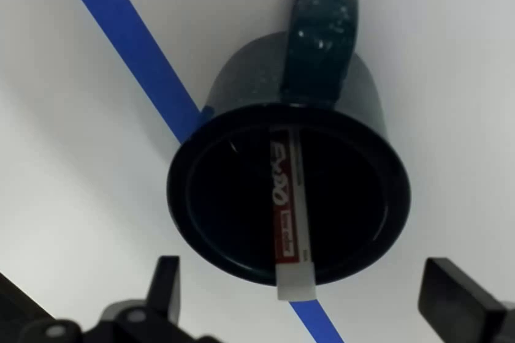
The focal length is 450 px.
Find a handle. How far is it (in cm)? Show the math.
Location: (324, 20)
Opposite edges: (287, 46), (352, 55)
Apparent size = √((352 − 287)² + (55 − 46)²) = 66 px
Actual size ≈ 2.3 cm
Depth = focal length × actual size ÷ apparent size = 450 × 2.3 ÷ 66 = 15.7 cm
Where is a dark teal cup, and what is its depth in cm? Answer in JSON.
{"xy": [293, 81], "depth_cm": 17.0}
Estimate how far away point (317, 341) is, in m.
0.413
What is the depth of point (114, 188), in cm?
33.0
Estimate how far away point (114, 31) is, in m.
0.252
